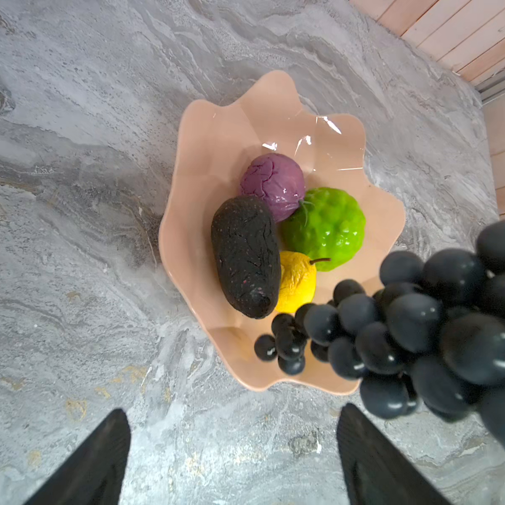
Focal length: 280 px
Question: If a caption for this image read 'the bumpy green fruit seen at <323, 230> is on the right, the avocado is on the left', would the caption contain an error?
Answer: No

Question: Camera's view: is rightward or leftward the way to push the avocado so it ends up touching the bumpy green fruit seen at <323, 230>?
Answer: Rightward

